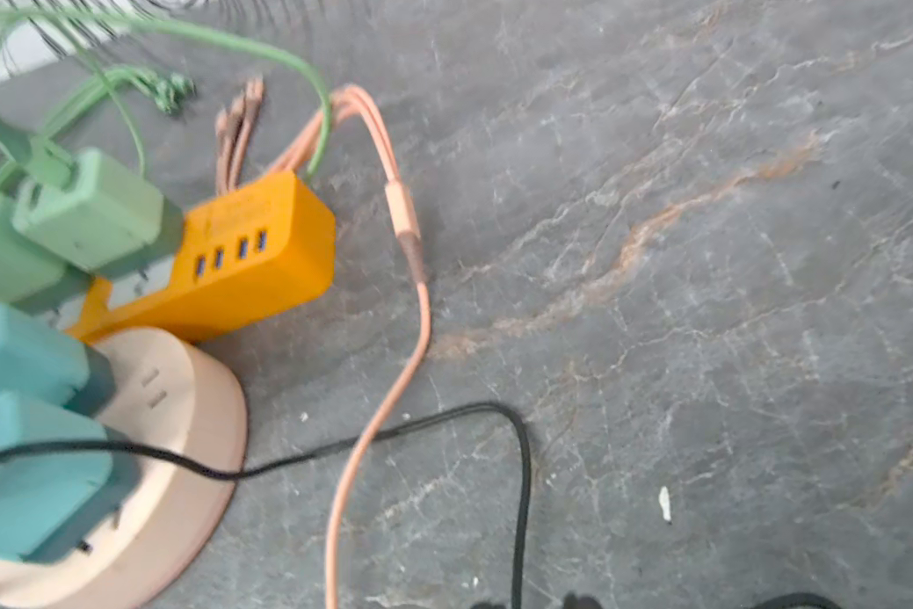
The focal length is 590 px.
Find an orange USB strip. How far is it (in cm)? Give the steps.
Pixel: (246, 261)
Edge pixels: (183, 232), (226, 333)
Span in the image = √((226 − 183)² + (333 − 232)²) = 110 px
True span ≈ 4.7 cm
Distance from the camera = focal length × true span ÷ span in the image = 590 × 4.7 ÷ 110 = 25.2 cm
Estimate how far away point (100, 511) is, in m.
0.200
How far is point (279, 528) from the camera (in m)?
0.213
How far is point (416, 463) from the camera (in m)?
0.208
